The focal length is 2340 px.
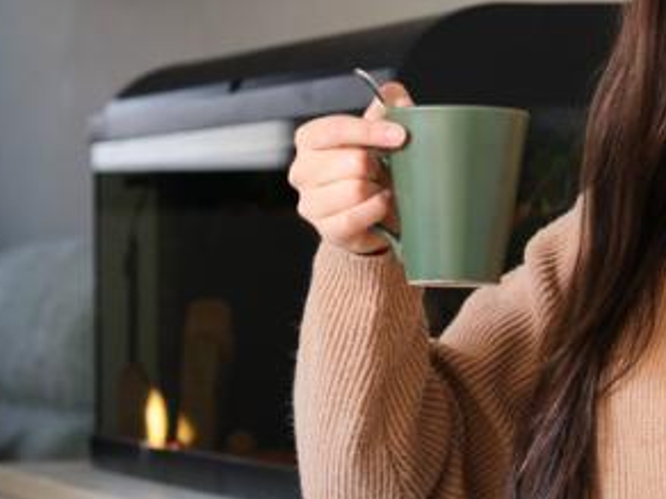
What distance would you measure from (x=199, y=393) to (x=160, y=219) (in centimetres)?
24

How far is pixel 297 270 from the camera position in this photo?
2.44 m

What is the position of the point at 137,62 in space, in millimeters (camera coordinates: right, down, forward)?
(-368, -355, 4460)

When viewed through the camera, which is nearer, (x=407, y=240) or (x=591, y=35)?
(x=407, y=240)

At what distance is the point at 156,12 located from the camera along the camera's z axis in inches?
172

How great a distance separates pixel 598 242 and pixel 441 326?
2.14 feet

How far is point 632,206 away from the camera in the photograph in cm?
152

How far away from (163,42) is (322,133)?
3.07 meters

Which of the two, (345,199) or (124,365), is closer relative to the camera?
(345,199)

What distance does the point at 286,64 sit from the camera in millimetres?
2517

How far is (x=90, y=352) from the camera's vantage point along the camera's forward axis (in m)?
3.92

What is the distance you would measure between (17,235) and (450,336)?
3656 mm

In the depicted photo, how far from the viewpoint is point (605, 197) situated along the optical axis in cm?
154

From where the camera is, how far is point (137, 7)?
176 inches

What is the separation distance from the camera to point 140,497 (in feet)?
8.87

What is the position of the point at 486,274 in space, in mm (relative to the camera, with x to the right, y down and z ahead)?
(79, 13, 1204)

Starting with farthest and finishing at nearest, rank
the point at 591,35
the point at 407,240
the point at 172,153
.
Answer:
the point at 172,153, the point at 591,35, the point at 407,240

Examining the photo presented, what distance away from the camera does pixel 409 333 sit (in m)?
1.45

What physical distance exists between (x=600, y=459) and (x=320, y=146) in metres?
0.32

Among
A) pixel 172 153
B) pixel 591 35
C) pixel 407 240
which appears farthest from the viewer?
pixel 172 153

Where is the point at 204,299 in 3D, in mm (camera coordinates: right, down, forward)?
(-148, 57, 2724)

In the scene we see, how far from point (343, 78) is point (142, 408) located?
76cm
